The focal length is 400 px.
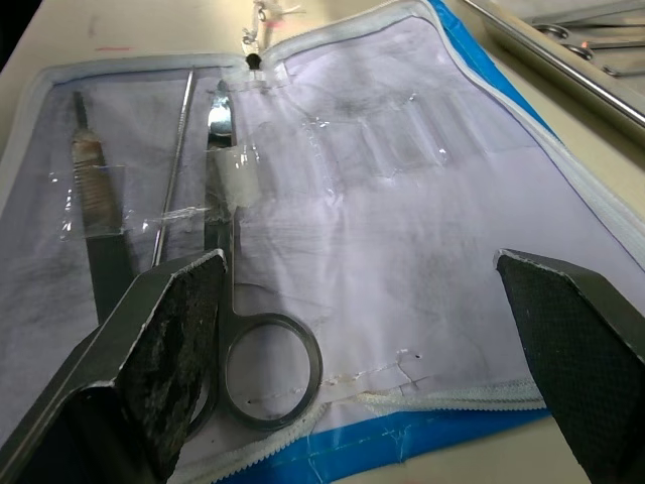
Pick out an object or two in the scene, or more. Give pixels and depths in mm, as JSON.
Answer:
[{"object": "flat handle", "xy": [96, 203], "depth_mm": 116}, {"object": "thin rod", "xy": [173, 171], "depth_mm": 124}]

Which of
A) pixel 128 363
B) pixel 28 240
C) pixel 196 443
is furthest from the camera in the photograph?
pixel 28 240

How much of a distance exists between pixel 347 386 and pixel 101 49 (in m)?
0.19

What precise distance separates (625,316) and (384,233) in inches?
2.30

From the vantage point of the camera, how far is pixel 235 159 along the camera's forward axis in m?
0.12

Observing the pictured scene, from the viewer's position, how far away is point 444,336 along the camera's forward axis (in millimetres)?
91

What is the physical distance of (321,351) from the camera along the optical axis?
0.09 m

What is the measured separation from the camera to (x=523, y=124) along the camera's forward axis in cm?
13.6

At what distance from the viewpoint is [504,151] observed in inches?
5.04

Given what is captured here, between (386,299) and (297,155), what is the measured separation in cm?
5.5

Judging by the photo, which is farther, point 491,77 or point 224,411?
point 491,77

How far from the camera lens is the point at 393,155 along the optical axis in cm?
12.8

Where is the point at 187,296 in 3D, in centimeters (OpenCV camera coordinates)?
(-2.7, 1.2, 7.8)

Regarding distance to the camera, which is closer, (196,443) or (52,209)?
(196,443)

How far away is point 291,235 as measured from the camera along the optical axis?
10.8 cm

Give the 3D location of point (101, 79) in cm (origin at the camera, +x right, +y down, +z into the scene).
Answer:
(-8.8, -6.2, 15.5)

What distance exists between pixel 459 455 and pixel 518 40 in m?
0.17

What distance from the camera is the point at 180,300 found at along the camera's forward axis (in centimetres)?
7.5
